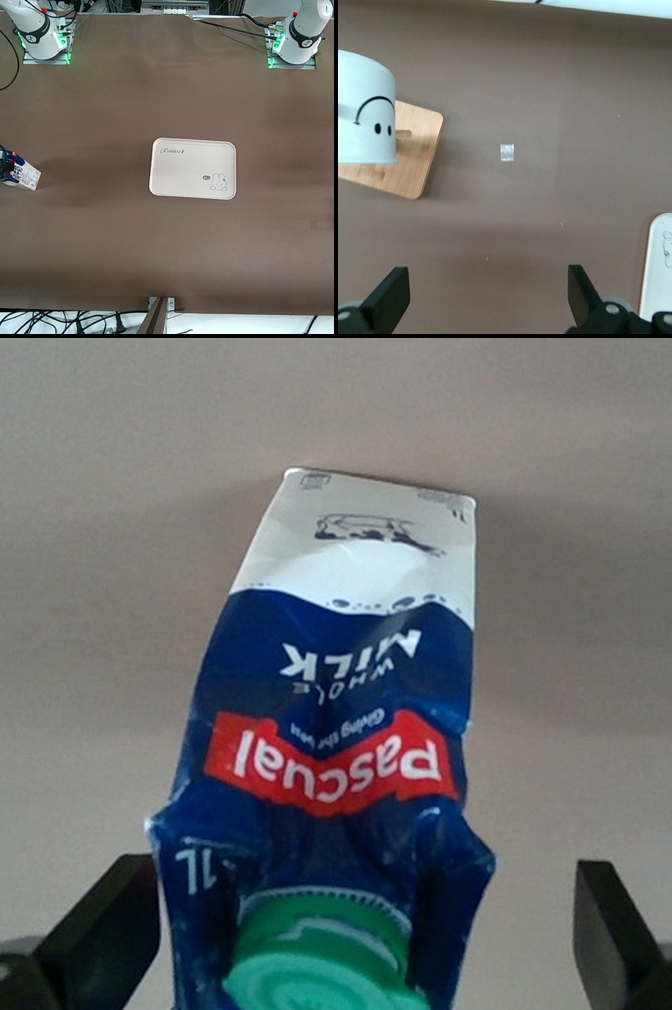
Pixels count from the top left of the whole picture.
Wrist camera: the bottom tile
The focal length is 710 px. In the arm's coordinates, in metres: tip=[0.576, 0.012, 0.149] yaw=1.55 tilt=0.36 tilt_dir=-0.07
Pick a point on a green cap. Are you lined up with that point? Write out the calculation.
Green cap: at (330, 996)
Where the gripper would land: (397, 594)
Offset right in the picture ~ -0.003 m
Offset up in the picture ~ 0.021 m, after correcting for the viewing angle (in raw pixels, the point is below the landing spot)
Picture right, in the arm's axes = (cos(yaw), sin(yaw)) = (cos(1.55), sin(1.55)) = (0.021, 1.000)
Picture up, in the arm's axes = (-sin(yaw), cos(yaw)) = (-1.000, 0.021)
Move = offset right * picture right + offset up * picture up = -0.003 * (0.021, 1.000) + 0.021 * (-1.000, 0.021) = (-0.021, -0.003) m
Target = tip + move = (0.576, 0.012) + (-0.021, -0.003) = (0.555, 0.009) m
Length of the move = sqrt((-0.021)**2 + (-0.003)**2) = 0.021 m
Lined up (within 0.02 m)? 0.021 >= 0.02, so no
